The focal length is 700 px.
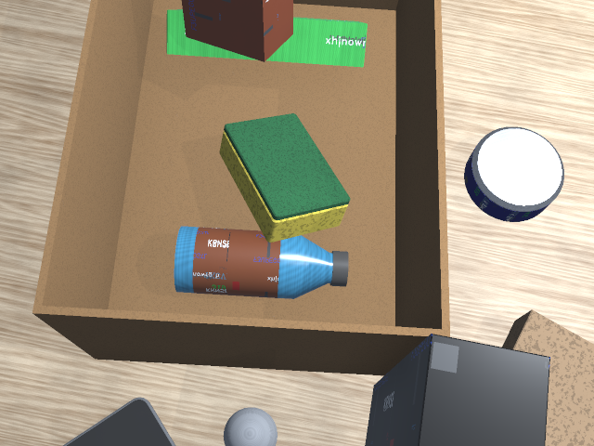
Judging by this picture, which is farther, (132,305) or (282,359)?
(132,305)

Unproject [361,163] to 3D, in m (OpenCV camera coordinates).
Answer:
(0.061, -0.056, 0.660)

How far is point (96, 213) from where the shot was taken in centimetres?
54.6

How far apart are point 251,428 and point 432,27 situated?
1.099 feet

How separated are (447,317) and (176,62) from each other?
1.297 feet

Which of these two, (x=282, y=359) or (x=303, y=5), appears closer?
(x=282, y=359)

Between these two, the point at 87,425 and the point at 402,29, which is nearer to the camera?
the point at 87,425

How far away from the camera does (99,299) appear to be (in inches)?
22.49

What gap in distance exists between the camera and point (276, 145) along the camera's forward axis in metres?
0.596

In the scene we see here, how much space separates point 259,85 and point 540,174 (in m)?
0.279

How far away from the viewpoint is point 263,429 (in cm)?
53.6

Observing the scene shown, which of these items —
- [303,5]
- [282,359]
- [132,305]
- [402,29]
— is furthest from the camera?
[303,5]

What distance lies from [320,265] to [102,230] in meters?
0.180

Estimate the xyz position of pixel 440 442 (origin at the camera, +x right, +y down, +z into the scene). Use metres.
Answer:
(0.075, 0.115, 0.365)

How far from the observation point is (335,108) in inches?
26.76

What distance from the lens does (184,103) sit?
67.4 centimetres

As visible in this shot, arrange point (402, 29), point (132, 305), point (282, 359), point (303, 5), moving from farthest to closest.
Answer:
point (303, 5), point (402, 29), point (132, 305), point (282, 359)

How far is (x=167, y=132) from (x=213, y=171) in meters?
0.061

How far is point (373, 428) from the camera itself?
0.541m

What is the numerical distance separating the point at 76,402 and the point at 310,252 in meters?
0.230

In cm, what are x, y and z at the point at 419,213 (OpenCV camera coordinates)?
(9.4, -0.7, 53.3)

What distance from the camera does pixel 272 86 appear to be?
0.685 m

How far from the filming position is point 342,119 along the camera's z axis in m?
0.676
